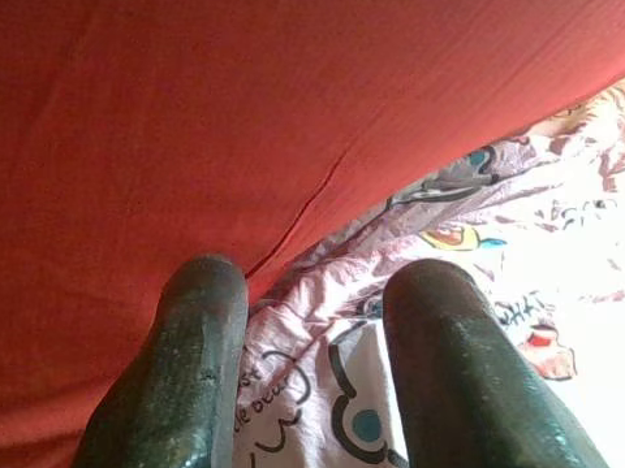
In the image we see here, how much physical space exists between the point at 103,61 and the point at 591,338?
52.3 cm

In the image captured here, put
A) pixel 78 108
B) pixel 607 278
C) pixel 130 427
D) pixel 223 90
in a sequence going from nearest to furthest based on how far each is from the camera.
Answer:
pixel 130 427, pixel 78 108, pixel 223 90, pixel 607 278

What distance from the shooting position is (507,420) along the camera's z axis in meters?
0.06

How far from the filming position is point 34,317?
0.653ft

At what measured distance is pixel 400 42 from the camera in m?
0.18

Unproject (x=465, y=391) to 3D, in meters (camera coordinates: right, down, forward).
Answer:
(0.019, 0.020, 0.066)

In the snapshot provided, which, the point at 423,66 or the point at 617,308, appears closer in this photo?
the point at 423,66

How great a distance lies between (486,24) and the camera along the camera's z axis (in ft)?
0.65

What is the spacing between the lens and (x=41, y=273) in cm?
17.6

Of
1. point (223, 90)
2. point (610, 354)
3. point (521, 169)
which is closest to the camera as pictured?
point (223, 90)

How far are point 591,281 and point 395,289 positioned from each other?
0.53m

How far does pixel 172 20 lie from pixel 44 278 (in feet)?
0.36

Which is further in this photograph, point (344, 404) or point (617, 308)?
point (617, 308)

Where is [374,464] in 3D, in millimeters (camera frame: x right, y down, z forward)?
(46, 174, 389)

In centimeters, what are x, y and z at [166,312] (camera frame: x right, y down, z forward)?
(-2.2, 1.2, 7.8)

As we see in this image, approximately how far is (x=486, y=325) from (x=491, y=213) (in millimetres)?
604

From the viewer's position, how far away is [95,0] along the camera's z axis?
0.10 m

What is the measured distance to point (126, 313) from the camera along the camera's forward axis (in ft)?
0.79

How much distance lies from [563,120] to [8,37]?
85.6 centimetres

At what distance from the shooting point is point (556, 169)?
72.8 centimetres

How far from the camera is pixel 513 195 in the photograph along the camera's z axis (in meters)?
0.68

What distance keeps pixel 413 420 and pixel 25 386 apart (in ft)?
0.77

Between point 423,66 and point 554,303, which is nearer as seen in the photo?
point 423,66
